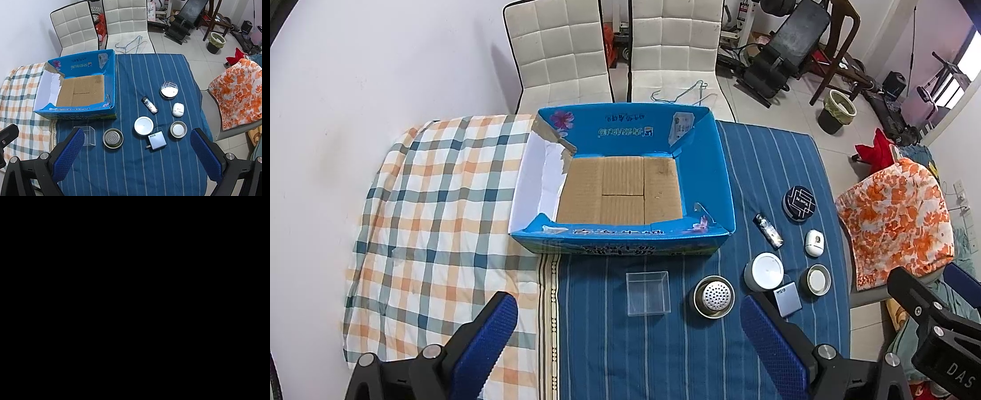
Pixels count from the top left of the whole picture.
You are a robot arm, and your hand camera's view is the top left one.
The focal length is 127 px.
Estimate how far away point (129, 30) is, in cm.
106.7
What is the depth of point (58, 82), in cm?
51.3
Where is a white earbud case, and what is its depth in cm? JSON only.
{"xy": [177, 109], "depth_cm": 47.6}
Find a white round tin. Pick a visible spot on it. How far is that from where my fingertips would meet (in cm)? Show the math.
Where the fingertips would meet: pixel (137, 126), depth ~ 12.9 cm
White round tin: pixel (143, 125), depth ~ 43.2 cm
Ahead = object depth - fingertip depth = 43.2 - 12.9 = 30.3 cm
Right of the fingertips ~ 2.3 cm
Down from the fingertips ~ 8.1 cm
Total distance = sqrt(ahead**2 + right**2 + down**2) = sqrt(30.3**2 + 2.3**2 + 8.1**2) = 31.4 cm
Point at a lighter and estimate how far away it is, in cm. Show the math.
Location: (150, 105)
Opposite edges: (142, 97), (156, 113)
Span in pixels = sqrt((156 - 142)**2 + (113 - 97)**2) = 21 px
Actual span ~ 8.2 cm
Depth = focal length * actual span / span in pixels = 127 * 8.2 / 21 = 49.6 cm
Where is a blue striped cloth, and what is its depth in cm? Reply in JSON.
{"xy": [137, 168], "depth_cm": 39.0}
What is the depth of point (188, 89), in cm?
52.9
